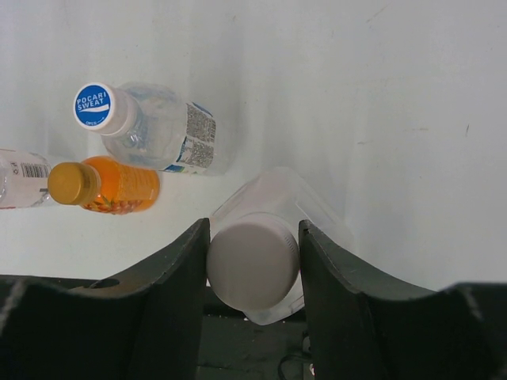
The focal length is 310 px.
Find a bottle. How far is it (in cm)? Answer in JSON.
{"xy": [106, 186], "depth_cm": 30.2}
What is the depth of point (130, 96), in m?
0.197
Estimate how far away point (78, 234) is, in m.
0.414
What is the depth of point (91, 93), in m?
0.181
